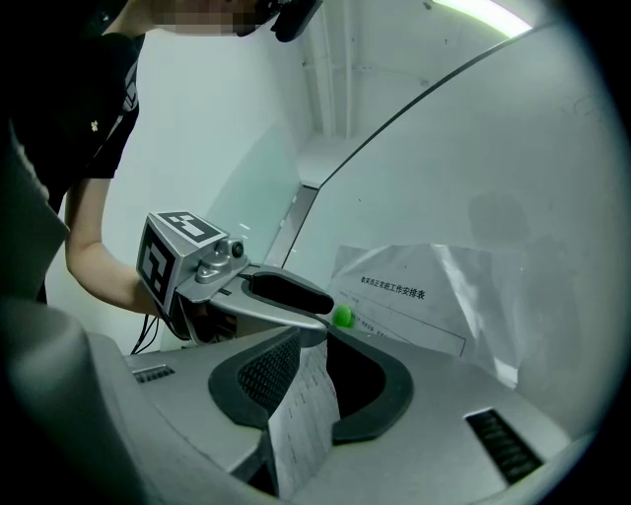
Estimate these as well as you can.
<question>What's the depth of the spot at pixel x=404, y=175 in this frame in inches? Just the number.</question>
<answer>6.7</answer>
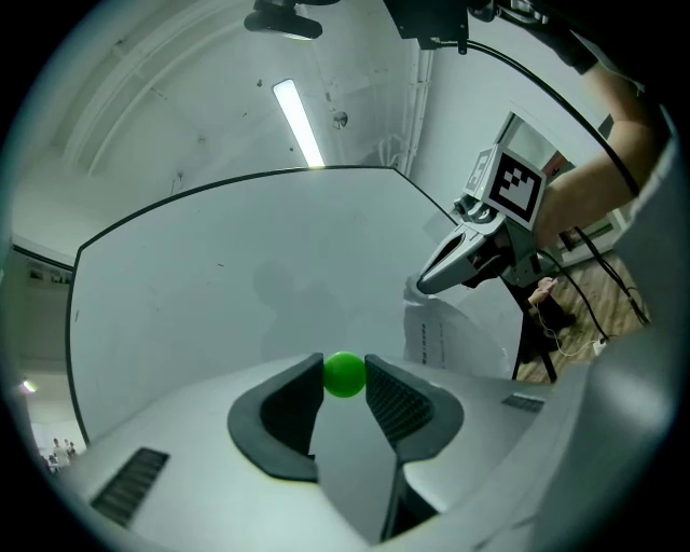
<question>What's the depth of the spot at pixel x=272, y=252 in this frame in inches? Just the number.</question>
<answer>10.7</answer>
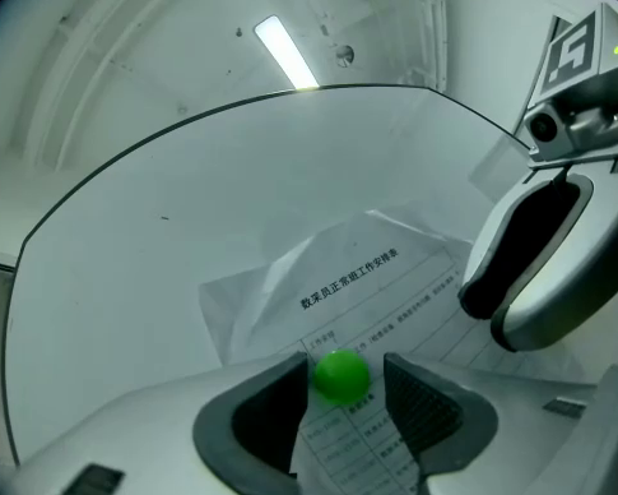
<question>What's the depth of the spot at pixel x=493, y=180 in this frame in inches? Just the number.</question>
<answer>7.2</answer>
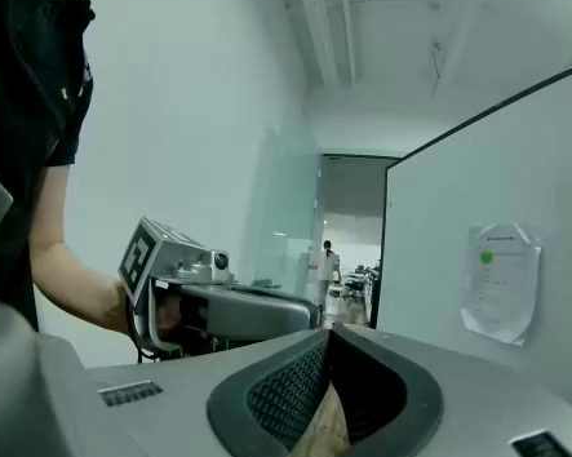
<question>What's the depth of the spot at pixel x=397, y=89 in this frame in inches? Just the number.</question>
<answer>73.5</answer>
